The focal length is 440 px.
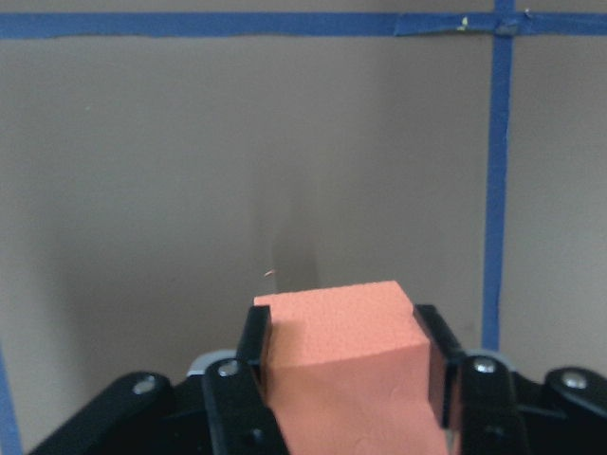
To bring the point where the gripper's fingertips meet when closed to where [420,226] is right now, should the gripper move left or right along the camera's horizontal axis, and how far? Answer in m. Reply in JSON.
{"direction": "right", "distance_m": 0.041}

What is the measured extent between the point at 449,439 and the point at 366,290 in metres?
0.059

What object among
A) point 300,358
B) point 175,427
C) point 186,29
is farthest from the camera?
point 186,29

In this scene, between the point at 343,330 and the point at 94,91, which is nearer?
the point at 343,330

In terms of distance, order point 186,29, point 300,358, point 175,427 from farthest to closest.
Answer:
point 186,29 → point 300,358 → point 175,427

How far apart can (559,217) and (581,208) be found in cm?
1.3

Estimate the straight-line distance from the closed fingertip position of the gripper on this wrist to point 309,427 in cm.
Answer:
3.5

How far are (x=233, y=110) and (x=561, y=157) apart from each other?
0.158 metres

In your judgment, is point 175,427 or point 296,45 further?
point 296,45

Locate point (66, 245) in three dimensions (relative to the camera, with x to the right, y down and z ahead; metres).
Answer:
(-0.108, 0.008, 0.196)

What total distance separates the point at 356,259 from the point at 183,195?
0.278 feet

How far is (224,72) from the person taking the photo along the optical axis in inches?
7.49

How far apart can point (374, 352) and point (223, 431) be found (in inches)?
2.54

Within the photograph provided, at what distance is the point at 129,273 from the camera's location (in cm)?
20.1

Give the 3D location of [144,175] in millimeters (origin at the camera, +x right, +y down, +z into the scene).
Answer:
(-73, -22, 194)

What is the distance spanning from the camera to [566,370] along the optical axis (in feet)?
0.348

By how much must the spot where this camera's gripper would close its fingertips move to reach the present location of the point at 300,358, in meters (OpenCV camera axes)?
(-0.015, 0.002, -0.025)

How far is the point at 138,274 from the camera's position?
202 millimetres

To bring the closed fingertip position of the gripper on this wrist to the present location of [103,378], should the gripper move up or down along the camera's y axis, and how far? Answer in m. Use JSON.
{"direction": "down", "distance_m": 0.033}

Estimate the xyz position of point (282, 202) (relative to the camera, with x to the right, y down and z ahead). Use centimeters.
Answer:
(-1.3, -1.1, 20.3)

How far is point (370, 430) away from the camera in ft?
0.450

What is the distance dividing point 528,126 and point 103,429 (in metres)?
0.209

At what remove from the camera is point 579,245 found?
22.4 centimetres

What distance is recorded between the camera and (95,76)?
18.5 centimetres

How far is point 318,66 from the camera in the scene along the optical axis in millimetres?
194

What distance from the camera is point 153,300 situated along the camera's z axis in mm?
204
